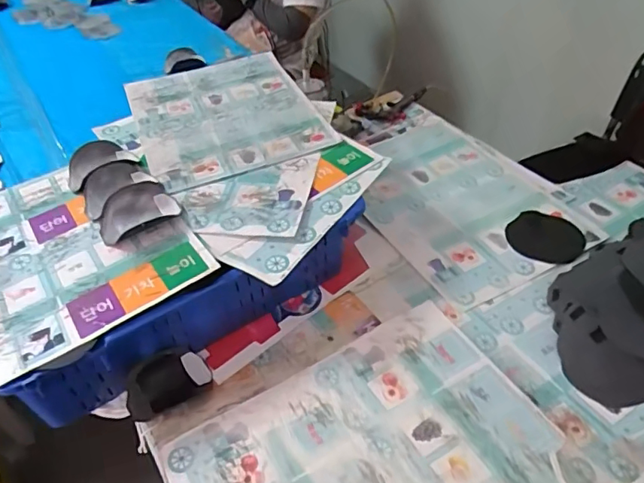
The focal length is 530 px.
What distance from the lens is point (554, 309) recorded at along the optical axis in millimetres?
973

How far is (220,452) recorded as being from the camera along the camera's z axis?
2.636 feet

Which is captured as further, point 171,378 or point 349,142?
point 349,142

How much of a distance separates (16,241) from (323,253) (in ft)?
1.831

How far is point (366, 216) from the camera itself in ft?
3.718

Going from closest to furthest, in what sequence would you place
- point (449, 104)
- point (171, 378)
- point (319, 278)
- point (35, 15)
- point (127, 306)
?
point (127, 306) < point (171, 378) < point (319, 278) < point (449, 104) < point (35, 15)

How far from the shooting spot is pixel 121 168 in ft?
3.414

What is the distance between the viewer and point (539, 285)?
1035 millimetres

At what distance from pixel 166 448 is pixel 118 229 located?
38.2 centimetres

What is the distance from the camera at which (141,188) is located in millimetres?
955

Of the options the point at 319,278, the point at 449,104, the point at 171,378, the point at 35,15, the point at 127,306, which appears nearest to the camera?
the point at 127,306

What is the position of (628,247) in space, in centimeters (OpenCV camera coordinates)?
(59.1, 1.1, 104.4)

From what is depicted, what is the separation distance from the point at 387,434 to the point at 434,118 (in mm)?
951

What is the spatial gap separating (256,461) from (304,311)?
0.305m

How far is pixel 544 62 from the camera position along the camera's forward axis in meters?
1.801

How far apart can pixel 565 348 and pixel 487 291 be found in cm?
17.0

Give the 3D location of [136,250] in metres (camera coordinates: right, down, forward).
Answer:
(-0.321, 0.016, 0.899)

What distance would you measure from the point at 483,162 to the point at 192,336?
85.2cm

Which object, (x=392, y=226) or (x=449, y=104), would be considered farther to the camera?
(x=449, y=104)

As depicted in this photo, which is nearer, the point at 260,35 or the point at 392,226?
the point at 392,226

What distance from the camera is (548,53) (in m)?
1.785

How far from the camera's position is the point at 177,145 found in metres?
1.135

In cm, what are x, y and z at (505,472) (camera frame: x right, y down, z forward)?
(26.2, 33.0, 76.7)
